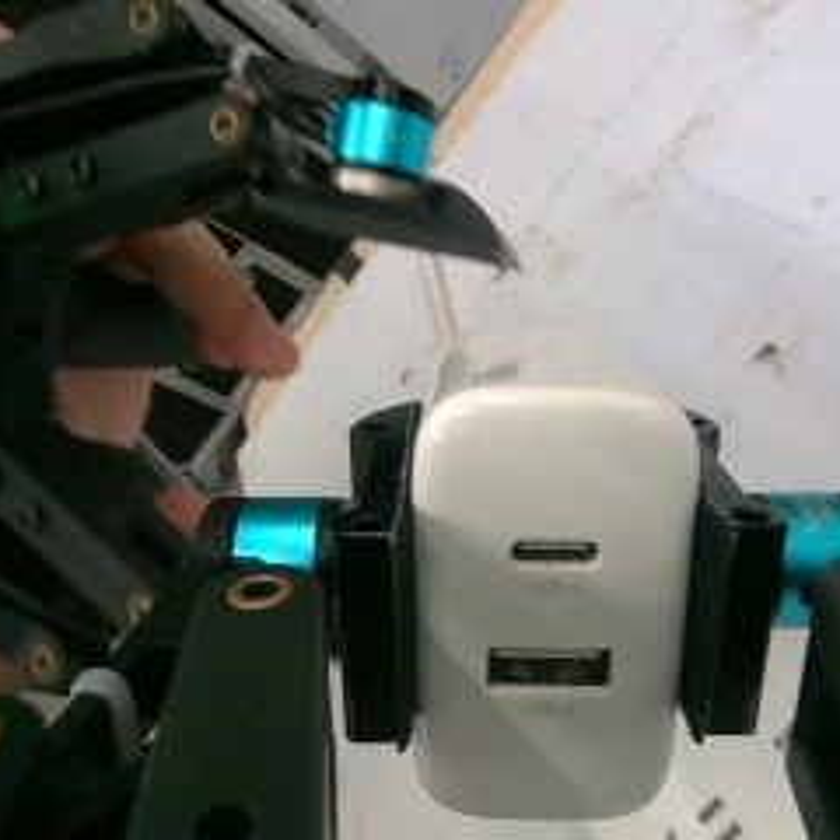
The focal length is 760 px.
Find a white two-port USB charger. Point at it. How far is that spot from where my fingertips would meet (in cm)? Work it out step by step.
Where the fingertips would meet: at (506, 477), depth ≈ 11.2 cm
White two-port USB charger: at (551, 467), depth ≈ 8.1 cm
Forward = object depth − fingertip depth = 8.1 − 11.2 = -3.1 cm
Right of the fingertips ≈ 0.2 cm
Down from the fingertips ≈ -0.3 cm
Distance = √(forward² + right² + down²) = √((-3.1)² + 0.2² + (-0.3)²) = 3.1 cm
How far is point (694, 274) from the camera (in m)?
0.284
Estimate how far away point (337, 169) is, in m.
0.118
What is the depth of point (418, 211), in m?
0.116
